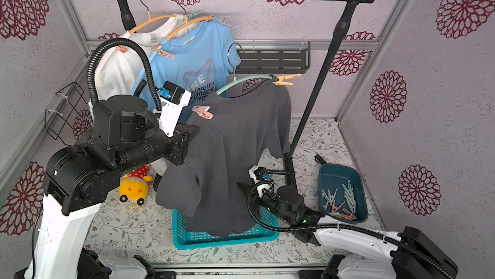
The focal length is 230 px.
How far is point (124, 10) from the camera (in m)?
0.605
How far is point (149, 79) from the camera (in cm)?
37.2
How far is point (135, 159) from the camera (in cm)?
37.4
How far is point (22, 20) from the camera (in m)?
0.656
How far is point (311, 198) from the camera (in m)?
0.956
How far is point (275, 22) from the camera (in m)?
0.899
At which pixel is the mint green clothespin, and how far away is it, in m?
(190, 17), 0.693 m
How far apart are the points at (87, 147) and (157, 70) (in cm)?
32.6
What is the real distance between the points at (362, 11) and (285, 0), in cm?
30.3
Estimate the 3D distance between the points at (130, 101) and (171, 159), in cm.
14.6
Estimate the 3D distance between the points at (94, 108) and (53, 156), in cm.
8.9
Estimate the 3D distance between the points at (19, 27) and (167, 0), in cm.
45.7
